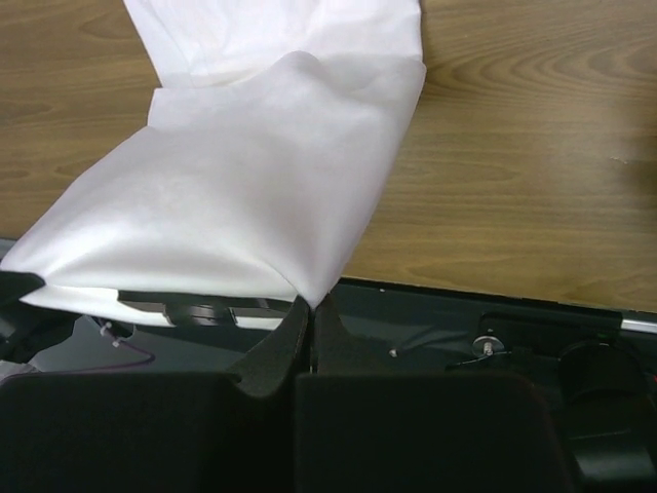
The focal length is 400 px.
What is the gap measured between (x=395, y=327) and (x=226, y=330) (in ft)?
0.731

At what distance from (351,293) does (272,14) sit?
261 millimetres

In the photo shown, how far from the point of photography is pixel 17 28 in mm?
404

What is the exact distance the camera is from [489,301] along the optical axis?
0.372m

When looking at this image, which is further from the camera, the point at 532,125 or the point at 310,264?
the point at 532,125

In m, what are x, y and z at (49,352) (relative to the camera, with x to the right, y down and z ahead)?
(-0.501, 0.185, 0.708)

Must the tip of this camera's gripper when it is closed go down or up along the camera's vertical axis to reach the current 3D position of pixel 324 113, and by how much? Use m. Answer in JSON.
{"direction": "up", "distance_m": 0.110}

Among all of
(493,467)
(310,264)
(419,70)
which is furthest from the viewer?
(419,70)

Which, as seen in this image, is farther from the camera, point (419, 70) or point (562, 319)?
point (562, 319)

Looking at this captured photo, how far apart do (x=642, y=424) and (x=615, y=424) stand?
0.044ft

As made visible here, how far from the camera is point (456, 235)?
35.1 cm

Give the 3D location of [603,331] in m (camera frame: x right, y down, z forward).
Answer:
(0.234, 0.071, 0.343)

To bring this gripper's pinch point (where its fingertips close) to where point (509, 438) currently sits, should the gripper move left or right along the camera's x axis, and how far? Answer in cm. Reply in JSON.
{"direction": "right", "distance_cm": 2.0}

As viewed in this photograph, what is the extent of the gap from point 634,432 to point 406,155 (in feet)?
0.792

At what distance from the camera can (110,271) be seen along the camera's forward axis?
0.706ft

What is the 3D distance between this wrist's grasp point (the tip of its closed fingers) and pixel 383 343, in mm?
304

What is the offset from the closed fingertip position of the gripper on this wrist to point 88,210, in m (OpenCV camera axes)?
(-0.137, -0.042, 0.087)

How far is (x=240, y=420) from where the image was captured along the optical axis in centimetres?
4.6

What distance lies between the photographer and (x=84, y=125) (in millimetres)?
436

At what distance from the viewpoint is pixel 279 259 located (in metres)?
0.169

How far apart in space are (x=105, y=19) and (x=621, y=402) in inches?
20.26

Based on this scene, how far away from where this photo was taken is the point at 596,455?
244 millimetres

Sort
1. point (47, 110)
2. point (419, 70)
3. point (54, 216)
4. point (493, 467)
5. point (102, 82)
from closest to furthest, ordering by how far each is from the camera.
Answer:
point (493, 467) → point (54, 216) → point (419, 70) → point (102, 82) → point (47, 110)

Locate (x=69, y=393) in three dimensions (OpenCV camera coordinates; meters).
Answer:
(-0.022, 0.012, 0.033)

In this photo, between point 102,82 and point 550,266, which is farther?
point 102,82

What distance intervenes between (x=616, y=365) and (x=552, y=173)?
16.1 centimetres

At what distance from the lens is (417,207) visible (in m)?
0.351
